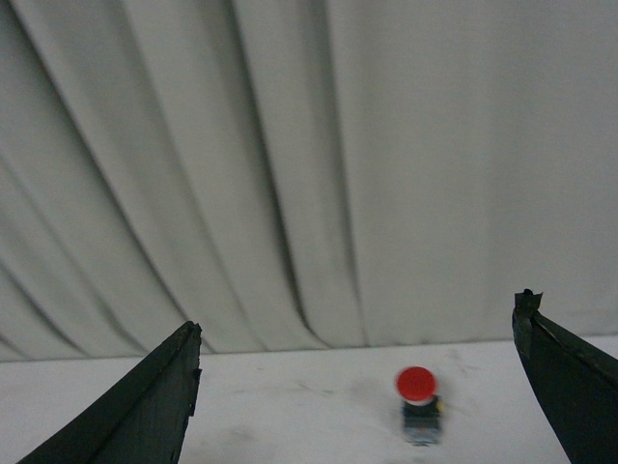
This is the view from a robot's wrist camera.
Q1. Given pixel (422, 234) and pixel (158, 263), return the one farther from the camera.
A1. pixel (158, 263)

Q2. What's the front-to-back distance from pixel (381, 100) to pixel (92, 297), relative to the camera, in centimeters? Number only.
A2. 21.3

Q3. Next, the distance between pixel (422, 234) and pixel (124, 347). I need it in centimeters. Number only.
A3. 47.4

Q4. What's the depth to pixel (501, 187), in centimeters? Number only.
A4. 33.4

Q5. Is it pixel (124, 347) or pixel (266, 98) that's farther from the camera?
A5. pixel (124, 347)

